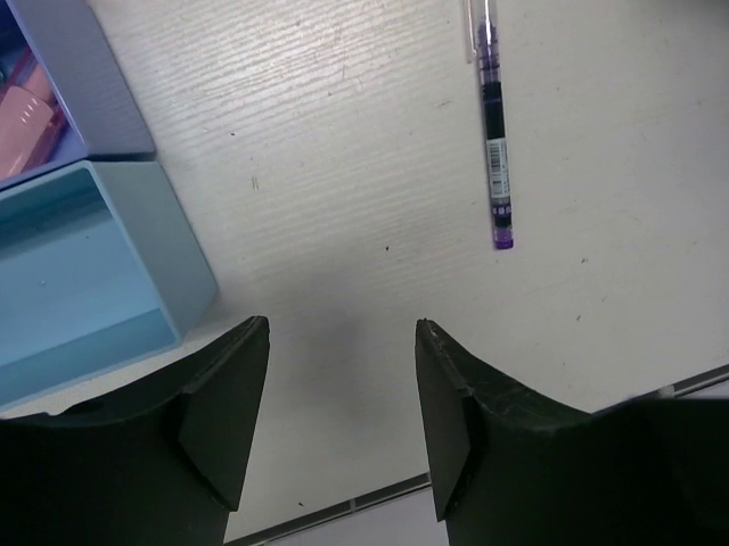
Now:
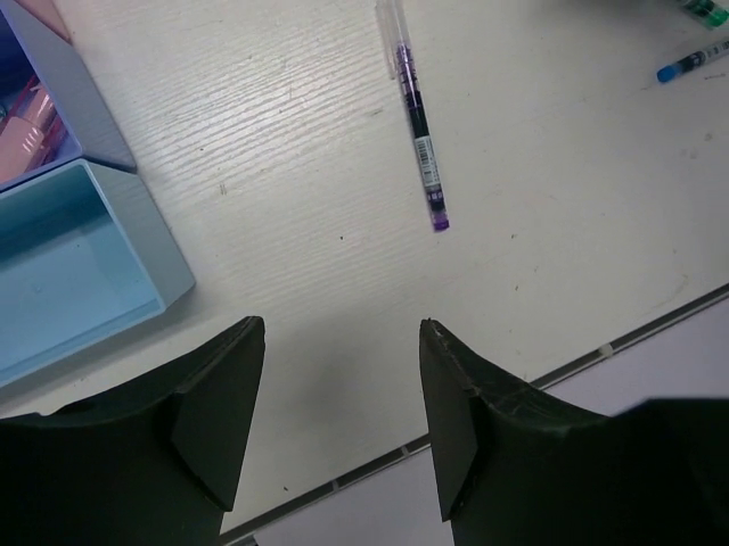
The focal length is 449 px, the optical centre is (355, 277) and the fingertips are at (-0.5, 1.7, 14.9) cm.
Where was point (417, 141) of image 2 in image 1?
[490, 143]
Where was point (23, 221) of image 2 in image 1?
[24, 211]
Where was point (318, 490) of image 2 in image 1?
[333, 509]
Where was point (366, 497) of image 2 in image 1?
[385, 519]
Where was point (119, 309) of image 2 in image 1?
[122, 315]
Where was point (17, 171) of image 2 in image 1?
[19, 152]
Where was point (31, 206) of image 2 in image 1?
[31, 201]
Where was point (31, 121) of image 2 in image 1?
[35, 92]
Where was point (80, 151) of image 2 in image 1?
[85, 150]
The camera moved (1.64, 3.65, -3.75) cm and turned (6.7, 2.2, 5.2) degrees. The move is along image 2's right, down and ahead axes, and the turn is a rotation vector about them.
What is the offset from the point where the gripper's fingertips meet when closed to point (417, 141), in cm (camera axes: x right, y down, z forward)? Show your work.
In image 1: (490, 143)
Lens distortion: small
With the camera's turn undone = (490, 143) rotated by (-6.7, -2.2, -5.2) degrees = (458, 189)
Shift in y = 189 - 141 = 48 px
Pixels from centre = 189 - 277 = -88 px
Depth = (focal length * move down - pixels from centre * move ahead) / shift = (449 * 3.65 - (-88) * (-3.75)) / 48 = (1638.85 - 330) / 48 = 1308.85 / 48 = 27.3 cm
Right of the camera = (x - centre x) * depth / focal length = (417 - 355) * 27.3 / 449 = 3.8 cm
Down from the camera = (y - centre y) * depth / focal length = (141 - 277) * 27.3 / 449 = -8.3 cm
Offset = (right, down, depth) - fingertips = (3.8, -8.3, 27.3) - (-0.5, 1.7, 14.9) = (4.3, -10.0, 12.4) cm
Between the fingers? no
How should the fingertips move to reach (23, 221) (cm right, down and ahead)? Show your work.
In image 1: (24, 211)
Lens distortion: small
With the camera's turn undone = (24, 211) rotated by (-6.7, -2.2, -5.2) degrees = (-3, 294)
Shift in y = 294 - 221 = 73 px
Pixels from centre = 294 - 277 = 17 px
Depth = (focal length * move down - pixels from centre * move ahead) / shift = (449 * 3.65 - 17 * (-3.75)) / 73 = (1638.85 - (-63.75)) / 73 = 1702.6 / 73 = 23.3 cm
Right of the camera ≈ -17.5 cm
Down from the camera ≈ -3.0 cm
Offset = (right, down, depth) - fingertips = (-17.5, -3.0, 23.3) - (-0.5, 1.7, 14.9) = (-17.0, -4.7, 8.4) cm
Between the fingers? no
